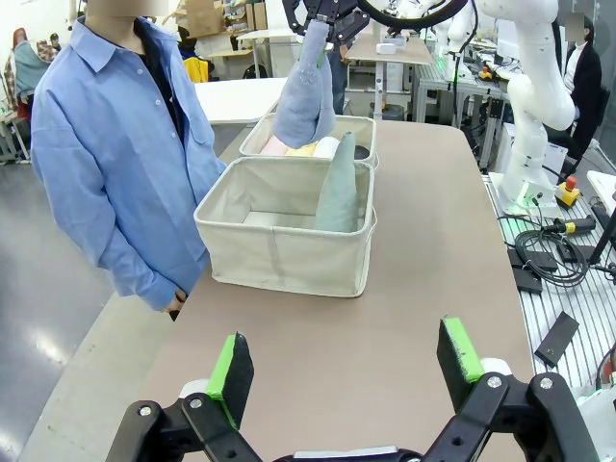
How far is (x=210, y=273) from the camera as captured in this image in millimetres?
639

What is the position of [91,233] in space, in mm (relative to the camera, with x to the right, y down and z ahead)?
(-441, -4, 623)

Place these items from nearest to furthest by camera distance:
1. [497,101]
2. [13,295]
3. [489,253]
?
1. [489,253]
2. [13,295]
3. [497,101]

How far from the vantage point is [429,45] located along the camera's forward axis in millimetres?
3035

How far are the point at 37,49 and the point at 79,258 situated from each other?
230.4 cm

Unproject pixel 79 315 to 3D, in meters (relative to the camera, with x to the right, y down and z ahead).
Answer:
(-1.314, 0.460, 1.683)

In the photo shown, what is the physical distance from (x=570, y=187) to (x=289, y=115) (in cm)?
103.1

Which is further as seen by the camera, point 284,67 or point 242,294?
point 284,67

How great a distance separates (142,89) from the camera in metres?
0.610

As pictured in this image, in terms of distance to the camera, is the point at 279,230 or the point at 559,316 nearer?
the point at 279,230

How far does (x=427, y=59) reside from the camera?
2134mm

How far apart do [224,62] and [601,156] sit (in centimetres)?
479.0

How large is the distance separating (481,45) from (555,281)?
11.591ft

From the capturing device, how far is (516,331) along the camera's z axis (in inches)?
19.64

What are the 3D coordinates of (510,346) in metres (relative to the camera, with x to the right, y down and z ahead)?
(0.331, 0.180, 0.481)

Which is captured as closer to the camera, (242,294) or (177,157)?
(242,294)

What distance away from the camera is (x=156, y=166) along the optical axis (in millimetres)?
673

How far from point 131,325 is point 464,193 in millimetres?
1648

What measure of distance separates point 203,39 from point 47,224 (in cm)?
313.7

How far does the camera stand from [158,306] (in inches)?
31.93

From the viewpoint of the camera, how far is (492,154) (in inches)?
99.32

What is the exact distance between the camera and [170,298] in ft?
2.679

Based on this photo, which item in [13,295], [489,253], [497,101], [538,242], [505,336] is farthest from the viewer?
[497,101]
